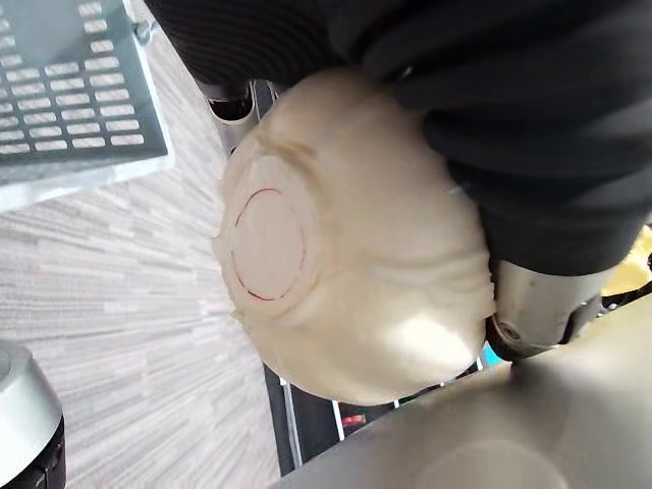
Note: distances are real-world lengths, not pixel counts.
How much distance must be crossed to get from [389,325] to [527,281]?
0.113ft

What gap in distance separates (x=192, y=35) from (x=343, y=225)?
0.063m

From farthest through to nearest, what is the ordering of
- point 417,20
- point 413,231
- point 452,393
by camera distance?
point 452,393, point 413,231, point 417,20

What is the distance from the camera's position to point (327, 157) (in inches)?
2.76

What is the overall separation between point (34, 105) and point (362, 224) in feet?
1.279

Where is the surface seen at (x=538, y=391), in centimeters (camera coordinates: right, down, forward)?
(5.7, 3.9, 8.7)

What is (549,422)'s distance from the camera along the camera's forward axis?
7.7 centimetres

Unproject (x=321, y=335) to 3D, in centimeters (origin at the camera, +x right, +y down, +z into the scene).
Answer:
(-0.4, 2.1, 7.8)

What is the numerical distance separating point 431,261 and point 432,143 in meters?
0.026

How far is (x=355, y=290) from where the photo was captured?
7.2 centimetres

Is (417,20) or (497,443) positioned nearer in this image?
(417,20)

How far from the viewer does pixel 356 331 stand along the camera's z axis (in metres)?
0.073

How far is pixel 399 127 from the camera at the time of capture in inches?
2.73

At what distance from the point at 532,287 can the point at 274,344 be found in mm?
67

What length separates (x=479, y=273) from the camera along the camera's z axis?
0.078 metres

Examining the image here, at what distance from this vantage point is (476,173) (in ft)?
0.208

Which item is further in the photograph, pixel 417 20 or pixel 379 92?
pixel 379 92

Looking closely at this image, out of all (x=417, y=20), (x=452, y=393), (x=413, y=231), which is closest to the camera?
(x=417, y=20)

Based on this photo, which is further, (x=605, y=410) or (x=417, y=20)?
(x=605, y=410)

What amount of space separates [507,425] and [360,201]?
0.217 feet

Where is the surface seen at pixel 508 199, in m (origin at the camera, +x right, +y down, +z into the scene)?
(0.034, -0.011, 0.061)

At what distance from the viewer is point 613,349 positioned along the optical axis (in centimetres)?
10.0

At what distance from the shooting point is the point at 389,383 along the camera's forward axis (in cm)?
8.0
